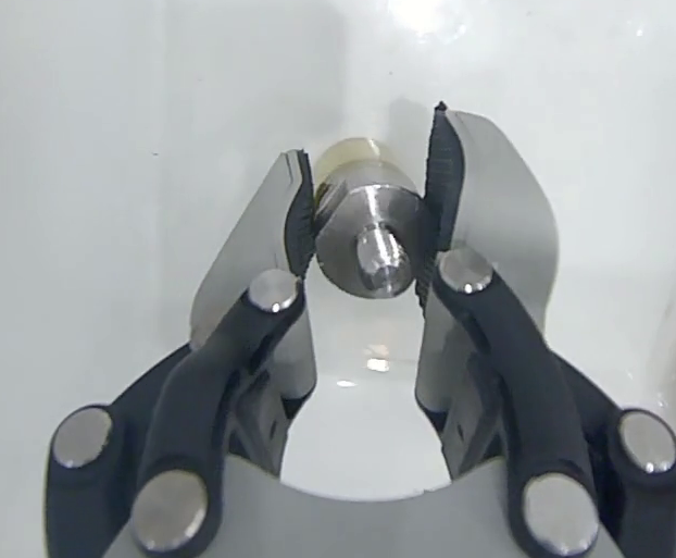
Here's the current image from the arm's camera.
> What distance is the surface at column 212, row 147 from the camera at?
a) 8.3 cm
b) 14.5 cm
b)
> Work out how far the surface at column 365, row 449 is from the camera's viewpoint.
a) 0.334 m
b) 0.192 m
b)
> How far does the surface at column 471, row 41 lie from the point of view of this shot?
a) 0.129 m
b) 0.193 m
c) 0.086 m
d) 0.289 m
a)
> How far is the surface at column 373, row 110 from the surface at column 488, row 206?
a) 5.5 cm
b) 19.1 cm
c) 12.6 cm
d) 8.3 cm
a)
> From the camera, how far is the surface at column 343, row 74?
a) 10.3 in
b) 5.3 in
b)
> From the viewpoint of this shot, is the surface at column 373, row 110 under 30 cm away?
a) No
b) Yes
b)
